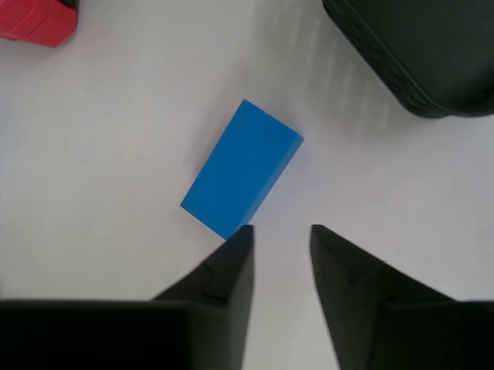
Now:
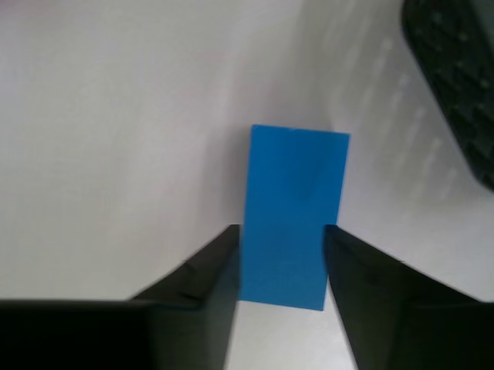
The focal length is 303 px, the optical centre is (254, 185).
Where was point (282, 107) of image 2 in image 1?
[248, 81]
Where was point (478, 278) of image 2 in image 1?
[426, 193]
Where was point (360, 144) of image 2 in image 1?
[309, 98]
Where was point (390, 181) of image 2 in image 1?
[337, 122]
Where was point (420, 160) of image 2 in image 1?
[357, 102]
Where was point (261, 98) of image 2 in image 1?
[233, 77]
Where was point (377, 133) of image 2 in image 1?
[320, 87]
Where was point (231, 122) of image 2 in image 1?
[214, 98]
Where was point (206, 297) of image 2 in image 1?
on the gripper
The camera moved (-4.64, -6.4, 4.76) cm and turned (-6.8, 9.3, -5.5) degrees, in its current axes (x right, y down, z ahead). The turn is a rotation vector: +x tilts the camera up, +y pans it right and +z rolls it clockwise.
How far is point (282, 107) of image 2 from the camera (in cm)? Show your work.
In image 1: (248, 81)
Lens distortion: small
Corrected for the turn = (248, 81) rotated by (6.8, -9.3, 5.5) degrees = (209, 34)
Shift in x = 209 - 282 = -73 px
Pixels from centre = 209 - 254 = -45 px
Depth = (focal length · move right - pixels from centre · move ahead) / shift = (303 · (-4.64) - (-45) · 4.76) / (-73) = (-1405.92 - (-214.2)) / (-73) = -1191.72 / (-73) = 16.3 cm
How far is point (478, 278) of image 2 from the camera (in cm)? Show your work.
In image 1: (426, 193)
Lens distortion: small
Corrected for the turn = (426, 193) rotated by (6.8, -9.3, 5.5) degrees = (366, 171)
Shift in x = 366 - 478 = -112 px
Pixels from centre = 366 - 254 = 112 px
Depth = (focal length · move right - pixels from centre · move ahead) / shift = (303 · (-4.64) - 112 · 4.76) / (-112) = (-1405.92 - 533.12) / (-112) = -1939.04 / (-112) = 17.3 cm
